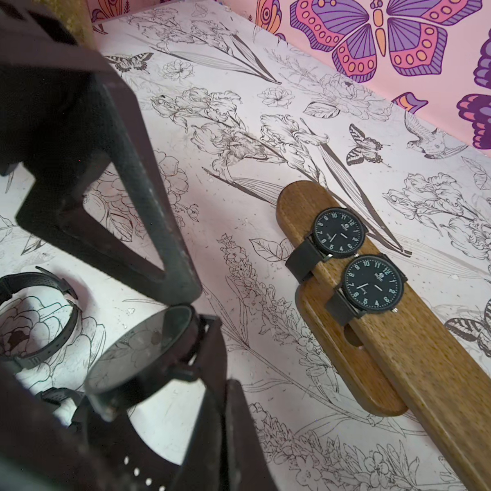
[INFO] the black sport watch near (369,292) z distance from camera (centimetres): 20
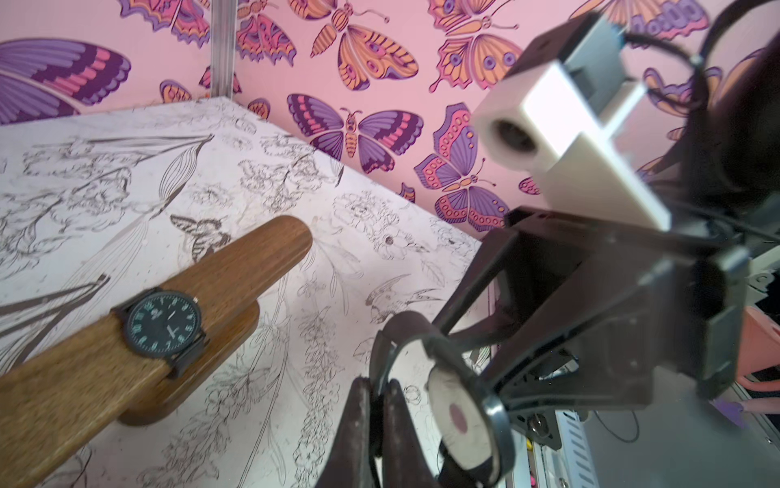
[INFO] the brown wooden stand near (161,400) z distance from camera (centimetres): 20
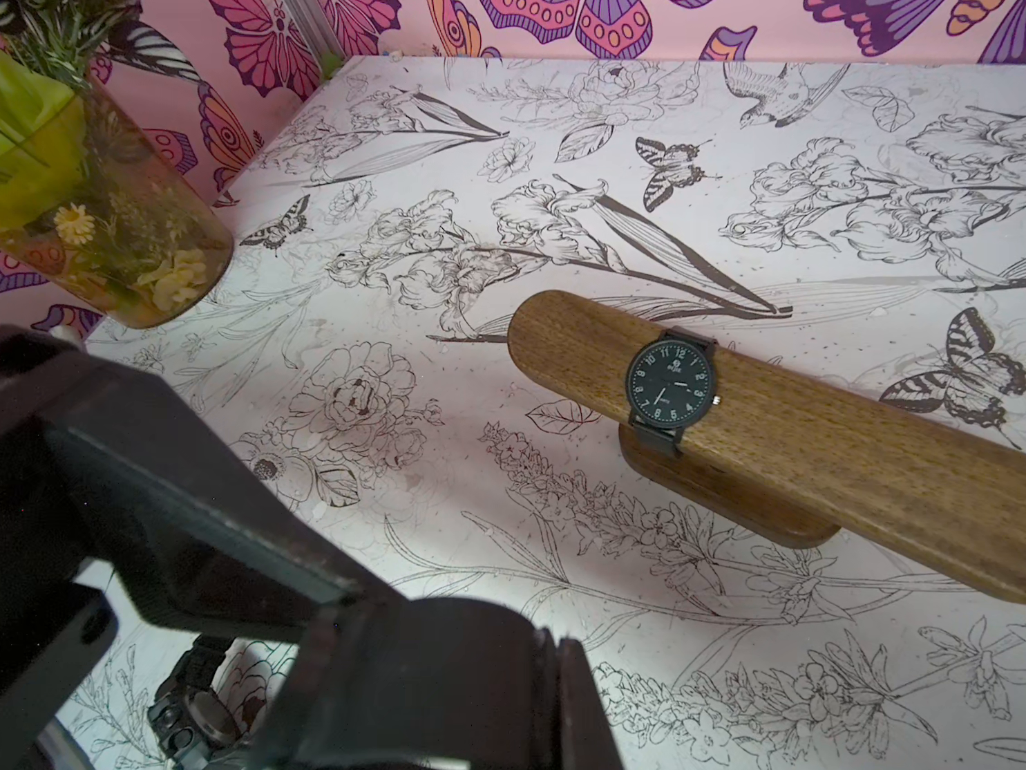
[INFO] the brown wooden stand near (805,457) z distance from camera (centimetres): 19
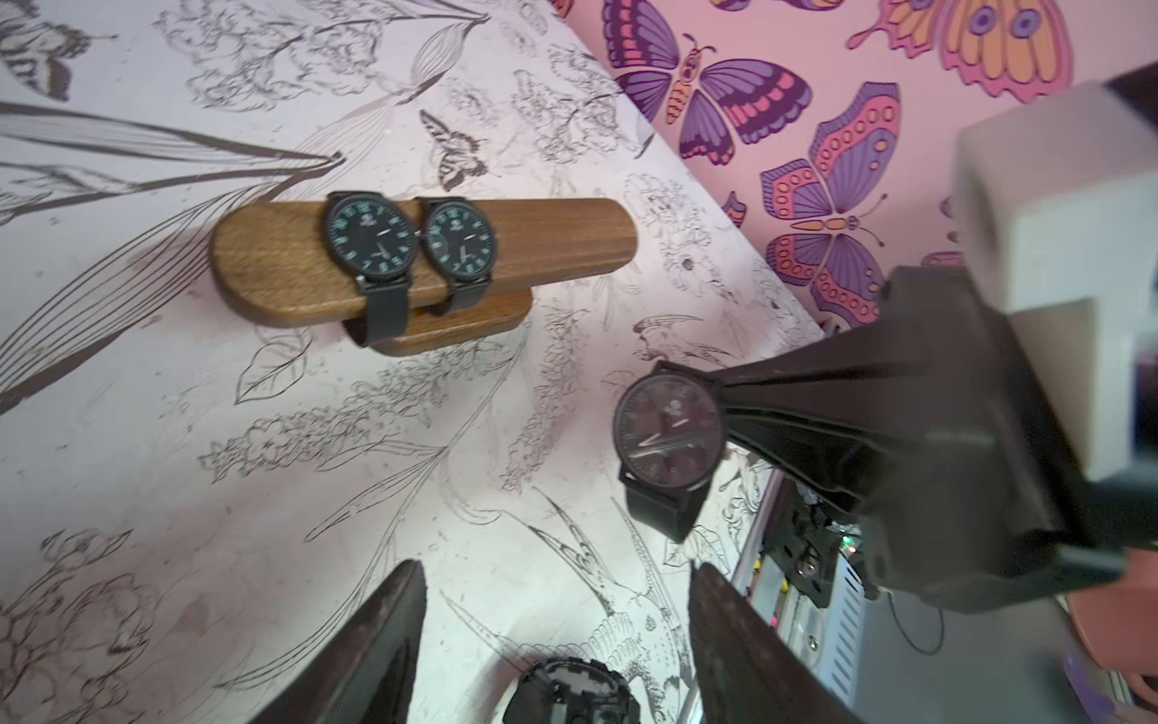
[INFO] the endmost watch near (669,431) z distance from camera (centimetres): 15
